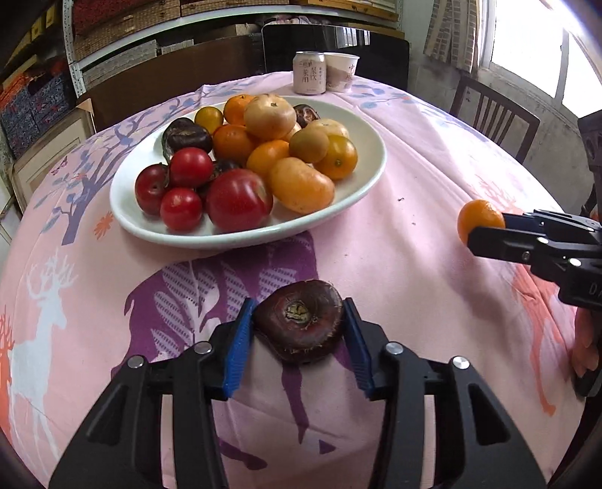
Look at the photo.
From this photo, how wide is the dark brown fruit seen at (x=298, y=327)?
Roughly 4.2cm.
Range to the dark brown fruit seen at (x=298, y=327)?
10.2cm or so.
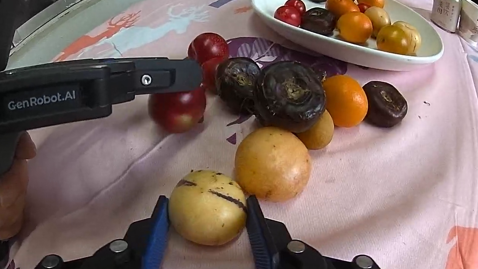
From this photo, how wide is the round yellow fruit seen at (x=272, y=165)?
Roughly 4.2cm.
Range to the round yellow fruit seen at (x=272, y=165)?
11.1cm or so.
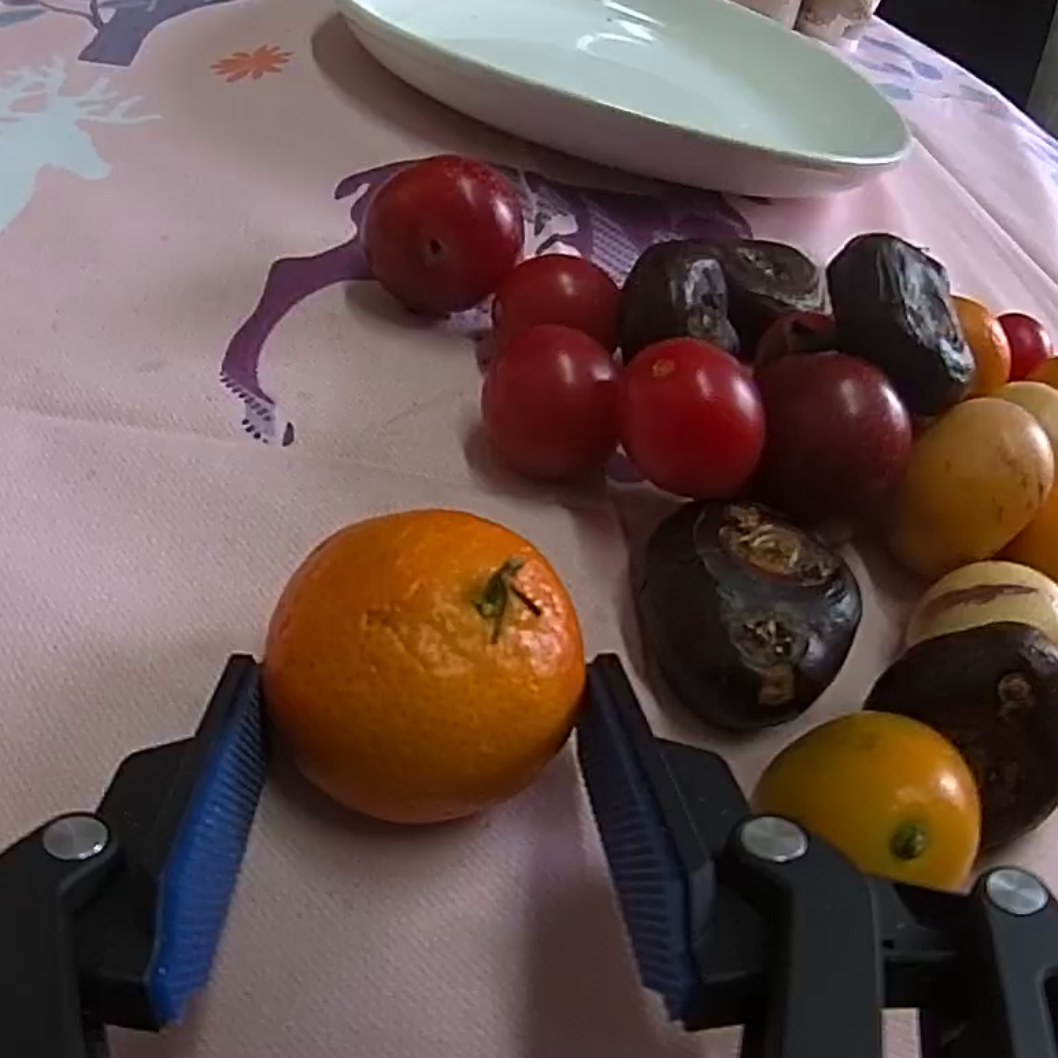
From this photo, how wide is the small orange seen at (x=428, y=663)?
Roughly 4.3cm.
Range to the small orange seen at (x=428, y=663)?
10.1cm or so.
